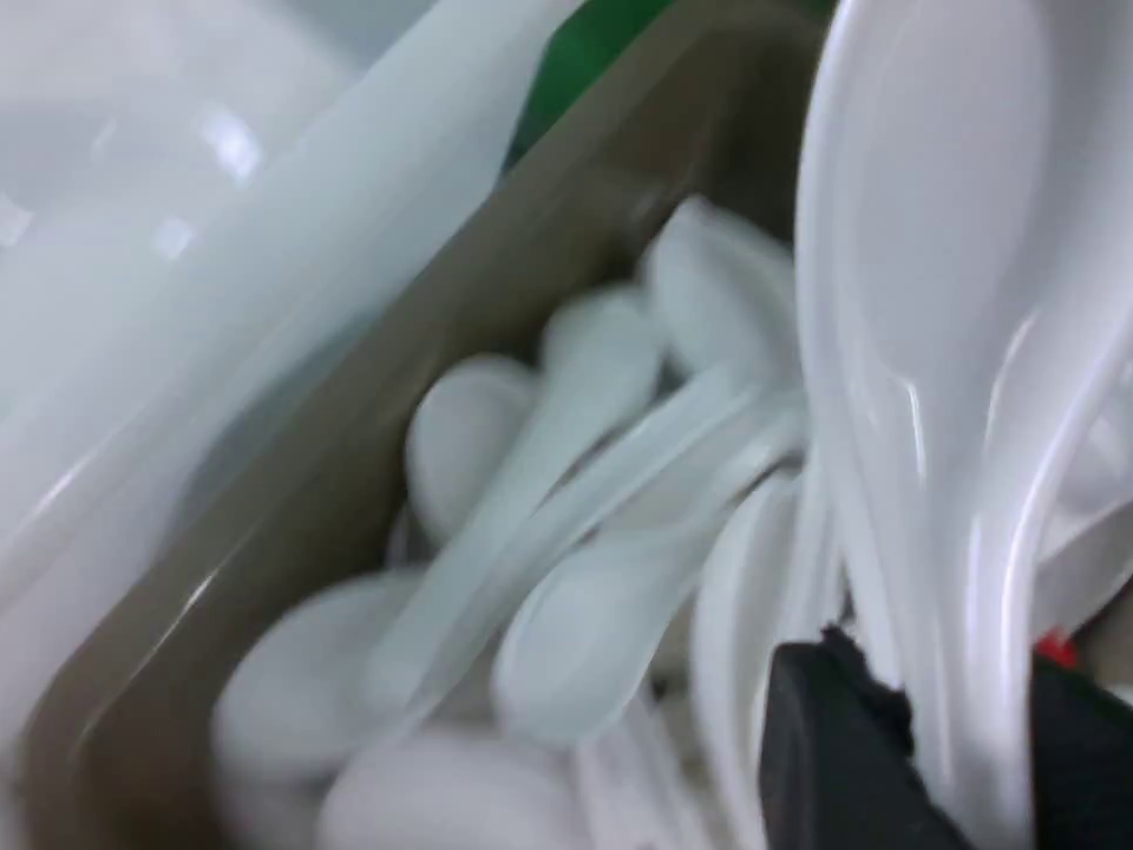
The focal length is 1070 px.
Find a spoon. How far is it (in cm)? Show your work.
Pixel: (482, 397)
Opposite edges: (413, 510), (506, 358)
Size in pixels = sqrt((506 - 413)^2 + (510 - 358)^2) = 178 px
Real size ≈ 4.9 cm
Distance from the camera = focal length * real size / size in pixels = 1070 * 4.9 / 178 = 29.5 cm
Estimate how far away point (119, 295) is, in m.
0.335
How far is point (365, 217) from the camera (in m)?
0.231
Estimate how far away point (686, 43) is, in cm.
31.6
